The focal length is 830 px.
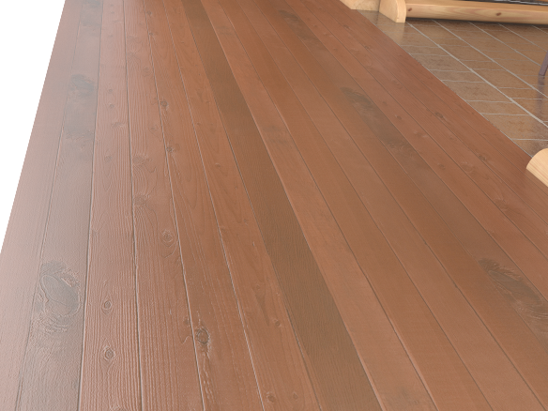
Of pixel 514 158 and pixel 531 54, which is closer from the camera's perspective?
pixel 514 158

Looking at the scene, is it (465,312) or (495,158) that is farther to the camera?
(495,158)

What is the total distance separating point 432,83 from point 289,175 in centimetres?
246

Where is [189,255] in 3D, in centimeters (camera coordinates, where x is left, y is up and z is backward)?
(37, -22, -366)

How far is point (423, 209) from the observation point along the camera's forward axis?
4.34 metres

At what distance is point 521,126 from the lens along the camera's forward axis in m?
5.81

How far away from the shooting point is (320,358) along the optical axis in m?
3.06

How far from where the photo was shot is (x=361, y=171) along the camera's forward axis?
4.74 meters

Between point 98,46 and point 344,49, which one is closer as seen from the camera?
point 98,46

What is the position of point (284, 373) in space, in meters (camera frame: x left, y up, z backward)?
(-0.04, -0.59, -2.96)

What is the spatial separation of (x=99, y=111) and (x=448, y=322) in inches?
110

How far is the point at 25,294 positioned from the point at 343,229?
4.95 ft

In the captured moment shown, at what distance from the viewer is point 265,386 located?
9.47 feet

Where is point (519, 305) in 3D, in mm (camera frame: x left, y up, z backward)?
(-1047, -427, -3530)

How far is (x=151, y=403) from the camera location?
276 cm

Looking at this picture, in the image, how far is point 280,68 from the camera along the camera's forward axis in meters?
6.52

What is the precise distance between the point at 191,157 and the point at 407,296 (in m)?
1.68

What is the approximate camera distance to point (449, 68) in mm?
7086

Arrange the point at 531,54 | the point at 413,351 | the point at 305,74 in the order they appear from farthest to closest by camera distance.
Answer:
the point at 531,54
the point at 305,74
the point at 413,351

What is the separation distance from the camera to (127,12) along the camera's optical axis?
7.73 metres

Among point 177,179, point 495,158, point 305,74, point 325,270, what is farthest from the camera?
point 305,74

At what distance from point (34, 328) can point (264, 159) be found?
1986 mm

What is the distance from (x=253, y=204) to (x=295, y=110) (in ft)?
5.17
